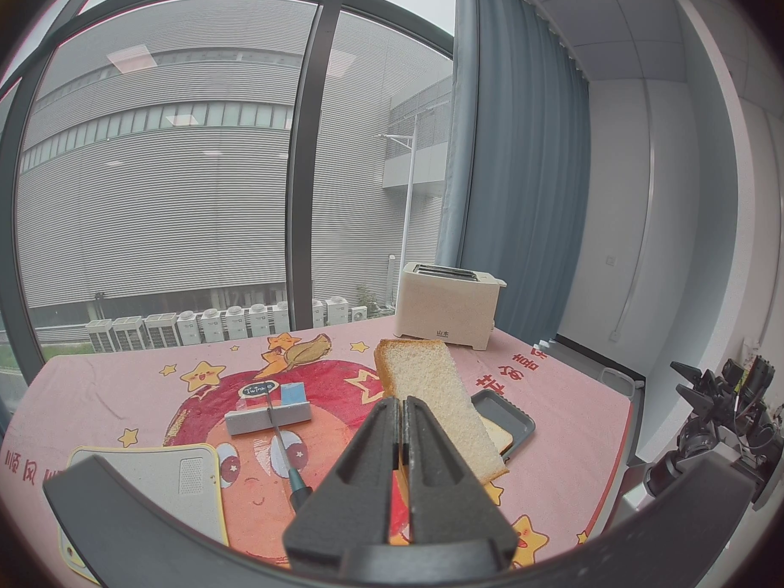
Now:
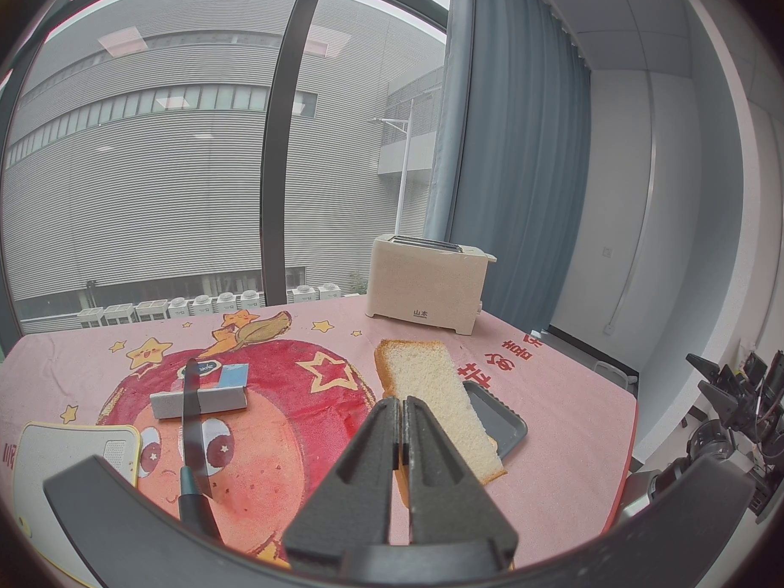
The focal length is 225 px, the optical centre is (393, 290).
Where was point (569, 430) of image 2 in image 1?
[569, 427]
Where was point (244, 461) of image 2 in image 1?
[319, 462]
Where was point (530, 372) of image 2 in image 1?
[537, 380]
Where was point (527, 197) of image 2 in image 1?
[531, 213]
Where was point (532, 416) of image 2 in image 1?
[539, 419]
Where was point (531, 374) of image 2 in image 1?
[538, 382]
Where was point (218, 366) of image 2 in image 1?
[276, 385]
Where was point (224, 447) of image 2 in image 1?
[299, 453]
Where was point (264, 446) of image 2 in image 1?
[333, 448]
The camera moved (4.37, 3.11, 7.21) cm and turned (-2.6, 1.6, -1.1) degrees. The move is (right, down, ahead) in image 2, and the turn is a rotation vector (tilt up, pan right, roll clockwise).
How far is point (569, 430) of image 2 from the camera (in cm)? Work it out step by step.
Same point in image 1: (569, 427)
Lens distortion: too large to triangulate
Depth ≈ 22.6 cm
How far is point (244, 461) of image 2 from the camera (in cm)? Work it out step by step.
Same point in image 1: (319, 462)
Lens distortion: too large to triangulate
Depth ≈ 16.2 cm
